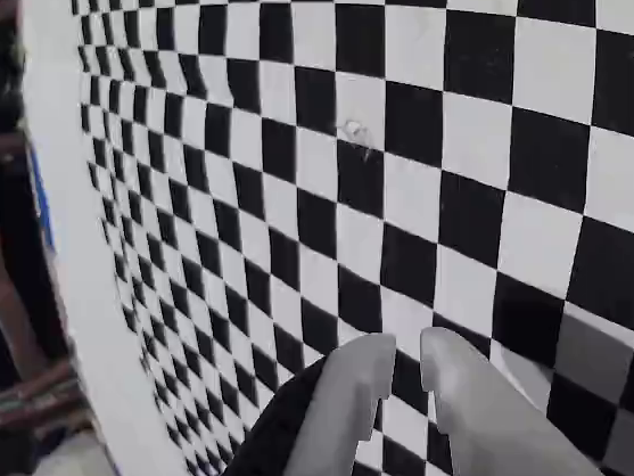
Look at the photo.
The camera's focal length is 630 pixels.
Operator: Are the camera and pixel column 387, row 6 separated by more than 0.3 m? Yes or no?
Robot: No.
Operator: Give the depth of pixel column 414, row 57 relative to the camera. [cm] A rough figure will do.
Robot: About 15 cm.
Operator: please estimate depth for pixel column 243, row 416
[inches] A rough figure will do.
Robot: 12 in from the camera.
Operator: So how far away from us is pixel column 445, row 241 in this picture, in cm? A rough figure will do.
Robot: Depth: 16 cm.
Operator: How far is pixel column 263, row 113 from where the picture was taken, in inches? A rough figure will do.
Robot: Close to 8 in.
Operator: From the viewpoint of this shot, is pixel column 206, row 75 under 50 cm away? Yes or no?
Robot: Yes.
